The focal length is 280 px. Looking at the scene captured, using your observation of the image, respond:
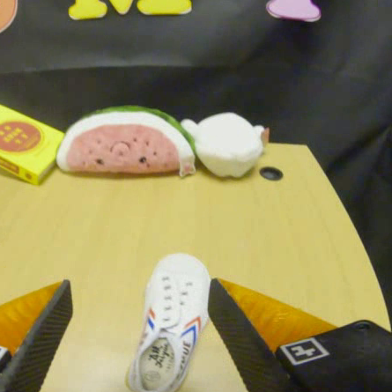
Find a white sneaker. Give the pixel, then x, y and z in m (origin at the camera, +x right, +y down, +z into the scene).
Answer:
[172, 327], at (-0.019, 0.167, 0.281)

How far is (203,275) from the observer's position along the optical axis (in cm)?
34.9

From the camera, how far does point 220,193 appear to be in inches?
21.75

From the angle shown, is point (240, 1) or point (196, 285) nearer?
point (196, 285)

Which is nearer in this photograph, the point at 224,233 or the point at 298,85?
the point at 224,233

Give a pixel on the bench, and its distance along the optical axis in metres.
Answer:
(121, 225), 0.468 metres

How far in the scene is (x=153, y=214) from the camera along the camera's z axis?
0.498 metres

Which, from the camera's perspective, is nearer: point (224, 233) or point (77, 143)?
point (224, 233)

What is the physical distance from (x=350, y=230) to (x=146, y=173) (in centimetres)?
43.5

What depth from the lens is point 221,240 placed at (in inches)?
17.63

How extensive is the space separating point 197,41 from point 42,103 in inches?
20.91

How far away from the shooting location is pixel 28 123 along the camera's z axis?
60.2 cm

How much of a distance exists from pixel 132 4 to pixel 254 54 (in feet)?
1.238

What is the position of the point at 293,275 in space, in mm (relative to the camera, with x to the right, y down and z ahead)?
(146, 135, 385)

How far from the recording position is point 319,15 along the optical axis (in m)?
0.604

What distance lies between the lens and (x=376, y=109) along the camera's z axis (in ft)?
2.657

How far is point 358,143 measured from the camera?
35.38 inches

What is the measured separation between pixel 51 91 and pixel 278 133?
2.413ft

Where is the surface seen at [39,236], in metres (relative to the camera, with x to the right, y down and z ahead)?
(-0.259, 0.087, 0.428)
